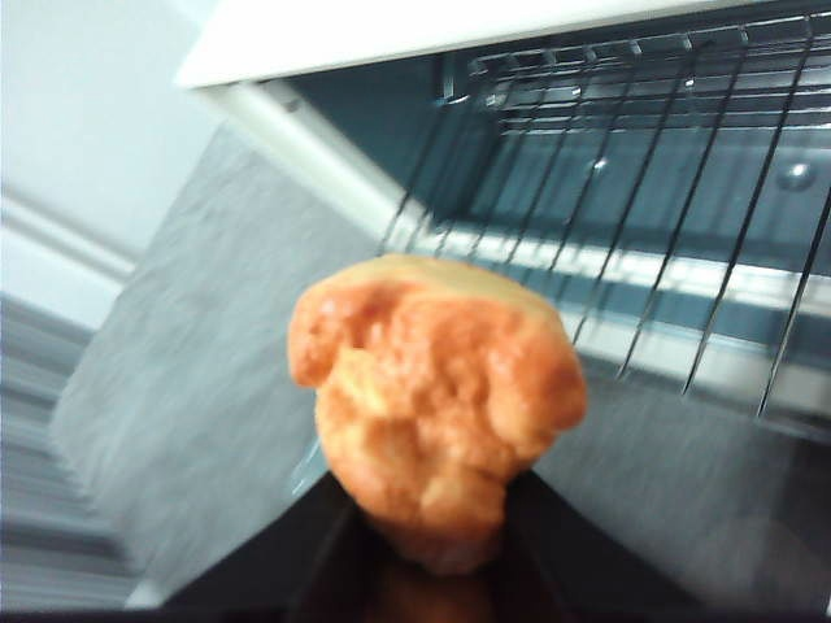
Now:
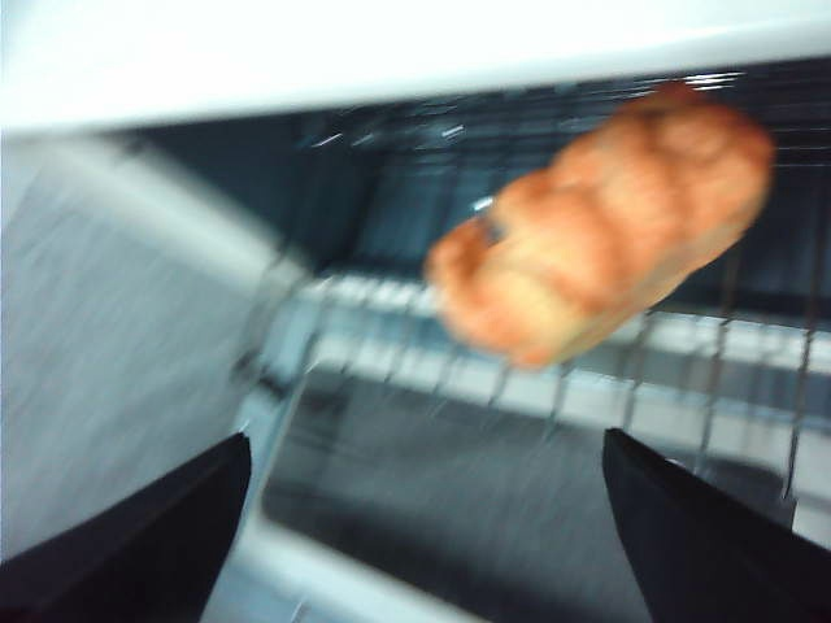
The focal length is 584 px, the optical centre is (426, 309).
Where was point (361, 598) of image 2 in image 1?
hidden
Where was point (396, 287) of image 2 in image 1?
[501, 242]
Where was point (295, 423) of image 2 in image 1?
hidden
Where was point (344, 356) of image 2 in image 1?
hidden
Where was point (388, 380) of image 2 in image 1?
hidden
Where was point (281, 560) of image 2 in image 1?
hidden
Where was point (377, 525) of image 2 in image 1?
hidden
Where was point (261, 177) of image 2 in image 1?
[389, 134]
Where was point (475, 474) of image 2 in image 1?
hidden
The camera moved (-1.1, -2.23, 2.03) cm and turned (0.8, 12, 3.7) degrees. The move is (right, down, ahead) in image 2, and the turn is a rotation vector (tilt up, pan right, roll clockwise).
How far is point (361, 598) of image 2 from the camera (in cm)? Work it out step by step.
Same point in image 1: hidden, so can't triangulate
Depth by eye ~ 28.6 cm
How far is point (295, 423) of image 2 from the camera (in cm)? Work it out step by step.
Same point in image 1: hidden, so can't triangulate
Depth by eye ~ 34.7 cm
